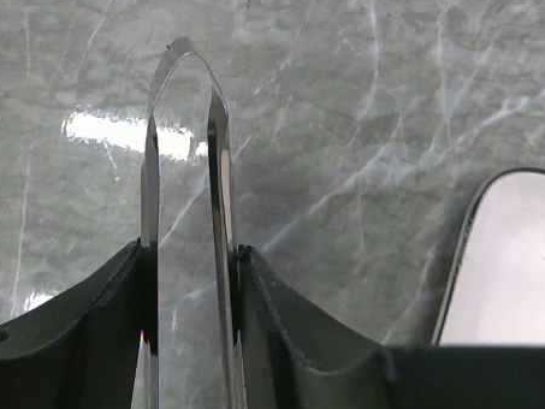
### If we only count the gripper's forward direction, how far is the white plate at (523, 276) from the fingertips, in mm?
About 36 millimeters

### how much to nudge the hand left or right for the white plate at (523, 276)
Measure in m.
0.158 meters to the right

